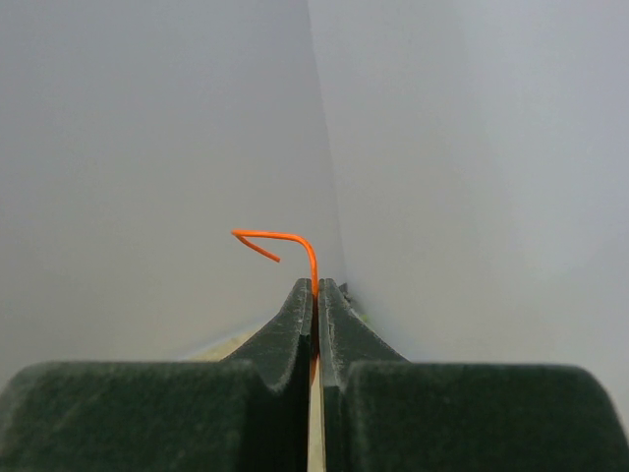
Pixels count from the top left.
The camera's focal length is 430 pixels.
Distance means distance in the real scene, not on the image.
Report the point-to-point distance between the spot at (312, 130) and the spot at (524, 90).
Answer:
approximately 41.5 cm
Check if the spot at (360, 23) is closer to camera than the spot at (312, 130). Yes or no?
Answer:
yes
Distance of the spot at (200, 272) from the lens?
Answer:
approximately 75.6 cm
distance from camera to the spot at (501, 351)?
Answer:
approximately 49.4 cm
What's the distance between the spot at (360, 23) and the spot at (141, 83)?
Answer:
approximately 29.7 cm
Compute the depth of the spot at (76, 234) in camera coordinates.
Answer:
approximately 63.2 cm
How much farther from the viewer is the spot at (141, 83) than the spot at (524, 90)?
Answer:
approximately 22.8 cm
